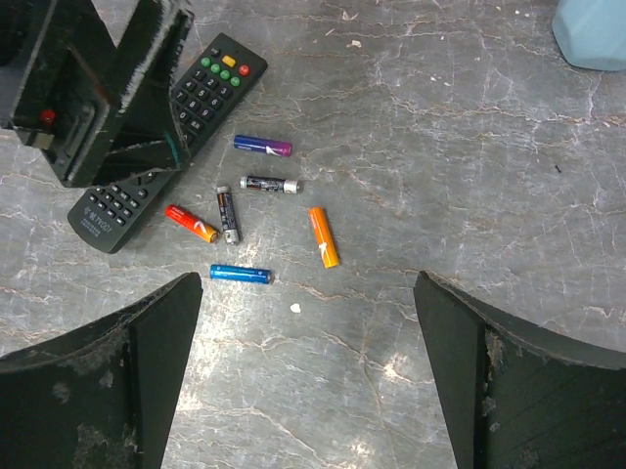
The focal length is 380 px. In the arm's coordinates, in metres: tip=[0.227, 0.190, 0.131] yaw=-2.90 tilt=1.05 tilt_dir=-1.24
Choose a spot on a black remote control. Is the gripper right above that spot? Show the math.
Black remote control: at (105, 217)
Going straight down, the gripper lands at: (333, 288)
Error right in the picture ~ -0.160 m
Error up in the picture ~ 0.053 m
Picture right, in the arm's axes = (cos(yaw), sin(yaw)) = (cos(-2.90), sin(-2.90)) = (-0.971, -0.239)
Picture up, in the arm's axes = (-sin(yaw), cos(yaw)) = (0.239, -0.971)
Move = error right * picture right + error up * picture up = -0.160 * (-0.971, -0.239) + 0.053 * (0.239, -0.971) = (0.168, -0.013) m
New position = tip + move = (0.227, 0.190) + (0.168, -0.013) = (0.395, 0.177) m
Length of the move = sqrt(0.168**2 + (-0.013)**2) = 0.169 m
Lined up (within 0.02 m)? 0.169 >= 0.02, so no
